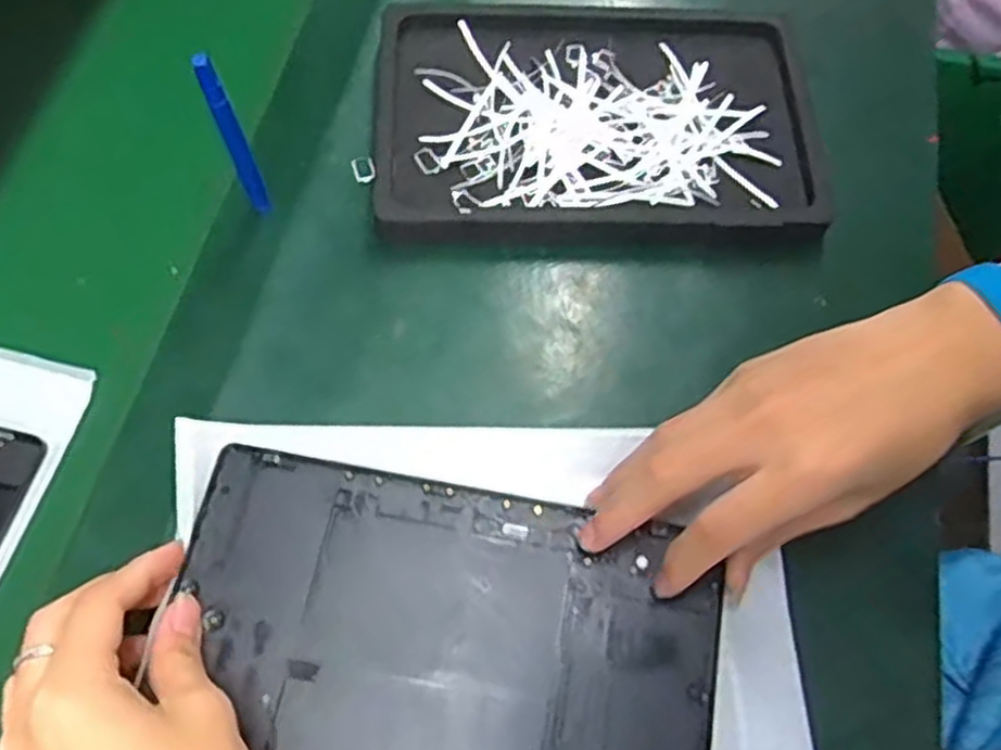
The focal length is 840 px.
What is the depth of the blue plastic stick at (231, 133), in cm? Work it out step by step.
Opposite edges: (198, 53), (266, 213)
Actual size ≈ 8.4 cm
Size in the image = √((266 - 198)² + (213 - 53)²) = 174 px
Distance from the camera = focal length · actual size / size in the image = 840 · 8.4 / 174 = 40.6 cm
